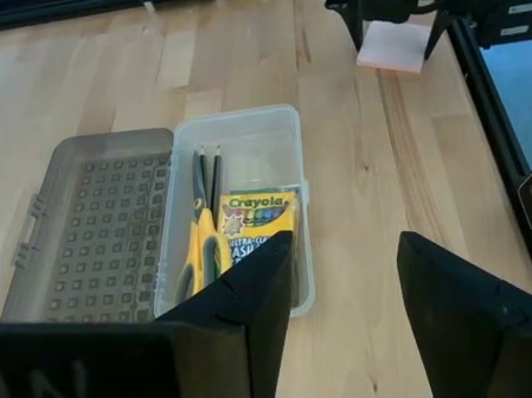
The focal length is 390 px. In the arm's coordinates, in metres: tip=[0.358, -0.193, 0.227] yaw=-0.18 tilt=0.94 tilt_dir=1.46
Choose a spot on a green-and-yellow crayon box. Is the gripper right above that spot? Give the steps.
Green-and-yellow crayon box: pixel (256, 223)
Where the gripper would land: (354, 376)
Gap right in the picture ~ -0.076 m
Gap up in the picture ~ 0.117 m
Picture right, in the arm's axes = (cos(yaw), sin(yaw)) = (cos(-0.18), sin(-0.18)) = (0.984, -0.179)
Picture up, in the arm's axes = (-sin(yaw), cos(yaw)) = (0.179, 0.984)
Move = gap right * picture right + gap up * picture up = -0.076 * (0.984, -0.179) + 0.117 * (0.179, 0.984) = (-0.054, 0.129) m
New position = tip + move = (0.358, -0.193) + (-0.054, 0.129) = (0.304, -0.064) m
Distance to move = sqrt((-0.054)**2 + 0.129**2) = 0.140 m
Lined up (within 0.02 m)? 0.140 >= 0.02, so no
